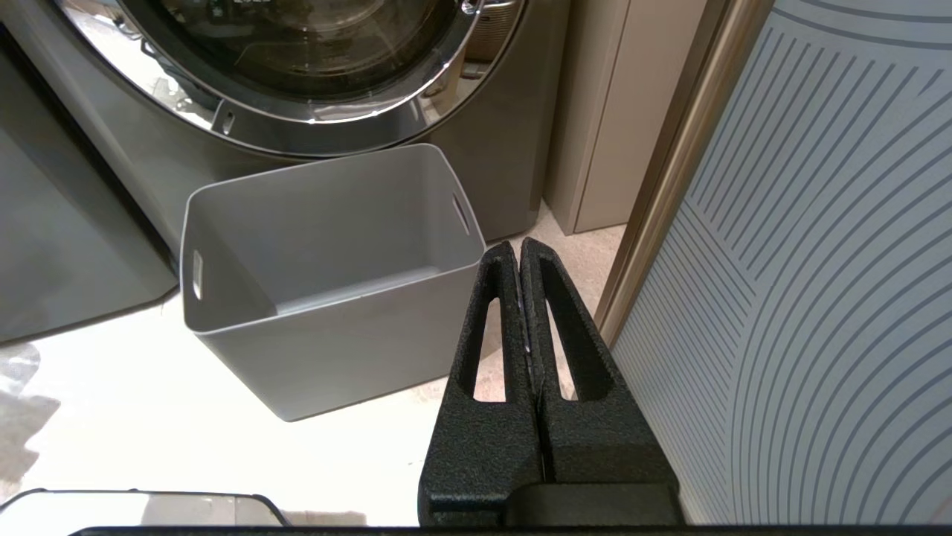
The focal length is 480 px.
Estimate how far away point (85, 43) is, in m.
0.522
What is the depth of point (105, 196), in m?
0.708
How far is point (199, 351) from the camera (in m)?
0.834
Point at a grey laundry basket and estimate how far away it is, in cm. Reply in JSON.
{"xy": [335, 246], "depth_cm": 81.3}
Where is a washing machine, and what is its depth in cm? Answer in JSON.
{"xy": [216, 90], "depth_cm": 57.6}
